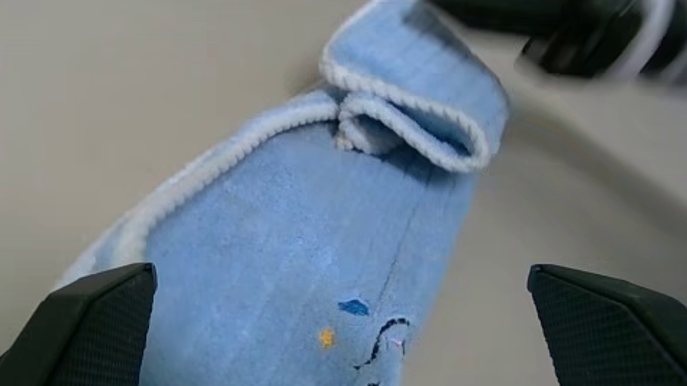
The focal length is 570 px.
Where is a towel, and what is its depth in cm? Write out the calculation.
Pixel: (299, 244)
Edge pixels: (121, 219), (420, 323)
Span in the image = sqrt((420 - 121)^2 + (323 - 219)^2) = 317 px
Real span ≈ 10.4 cm
Depth = focal length * real span / span in the image = 570 * 10.4 / 317 = 18.7 cm
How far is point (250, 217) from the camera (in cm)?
19.6
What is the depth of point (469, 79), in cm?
28.9
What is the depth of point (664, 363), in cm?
6.7
